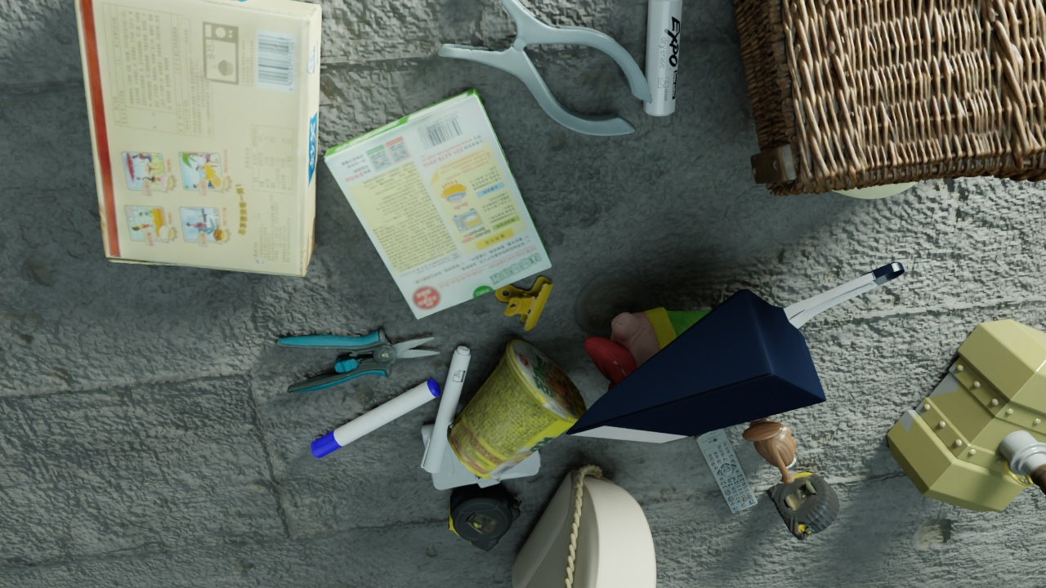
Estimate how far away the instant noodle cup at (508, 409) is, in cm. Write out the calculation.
Endpoints: (557, 366), (464, 466)
Actual span ~ 12.7 cm
Span in the image = sqrt((557 - 464)**2 + (466 - 366)**2) = 137 px
Focal length ~ 750 px
Distance = focal length * actual span / span in the image = 750 * 12.7 / 137 = 69.5 cm
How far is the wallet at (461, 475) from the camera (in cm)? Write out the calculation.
Endpoints: (420, 435), (540, 466)
Actual span ~ 12.7 cm
Span in the image = sqrt((540 - 420)**2 + (466 - 435)**2) = 124 px
Distance = focal length * actual span / span in the image = 750 * 12.7 / 124 = 76.8 cm
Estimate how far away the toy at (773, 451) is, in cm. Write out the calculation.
Endpoints: (746, 428), (793, 481)
Actual span ~ 7.3 cm
Span in the image = sqrt((793 - 746)**2 + (481 - 428)**2) = 71 px
Distance = focal length * actual span / span in the image = 750 * 7.3 / 71 = 77.1 cm
